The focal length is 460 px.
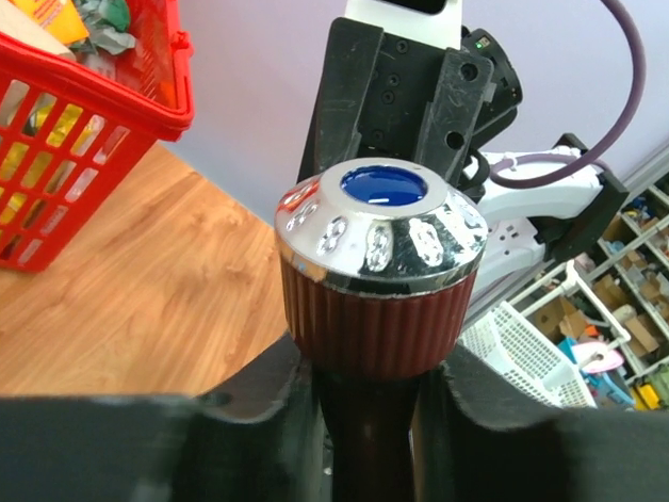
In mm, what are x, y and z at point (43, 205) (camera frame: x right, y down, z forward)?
(-243, -38, 407)

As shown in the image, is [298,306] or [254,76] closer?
[298,306]

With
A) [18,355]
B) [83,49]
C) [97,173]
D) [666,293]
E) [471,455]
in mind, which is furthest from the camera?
[666,293]

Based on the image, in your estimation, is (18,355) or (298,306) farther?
(18,355)

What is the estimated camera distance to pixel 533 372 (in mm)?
1044

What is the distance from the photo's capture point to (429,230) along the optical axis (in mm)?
73

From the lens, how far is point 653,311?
391.2 centimetres

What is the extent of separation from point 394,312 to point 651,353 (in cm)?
484.6

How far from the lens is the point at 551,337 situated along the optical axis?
12.927 feet

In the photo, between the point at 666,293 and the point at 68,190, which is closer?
the point at 68,190

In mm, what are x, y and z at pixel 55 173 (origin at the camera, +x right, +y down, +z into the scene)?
(-216, -61, 377)

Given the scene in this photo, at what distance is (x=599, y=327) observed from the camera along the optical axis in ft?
12.240

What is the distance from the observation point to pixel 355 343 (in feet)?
0.263

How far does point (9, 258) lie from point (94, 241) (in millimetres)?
108

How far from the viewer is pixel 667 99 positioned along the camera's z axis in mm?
665

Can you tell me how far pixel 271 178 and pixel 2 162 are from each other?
49.3 cm

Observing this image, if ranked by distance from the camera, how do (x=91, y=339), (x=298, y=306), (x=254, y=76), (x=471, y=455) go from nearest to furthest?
(x=471, y=455)
(x=298, y=306)
(x=91, y=339)
(x=254, y=76)

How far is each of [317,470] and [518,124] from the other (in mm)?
730

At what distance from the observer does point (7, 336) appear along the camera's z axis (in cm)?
41.3

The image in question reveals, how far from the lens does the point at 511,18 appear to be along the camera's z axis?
0.645m

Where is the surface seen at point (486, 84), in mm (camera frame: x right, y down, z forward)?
(65, -72, 193)

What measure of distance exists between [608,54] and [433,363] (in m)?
0.749

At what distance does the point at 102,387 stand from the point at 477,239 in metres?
0.445
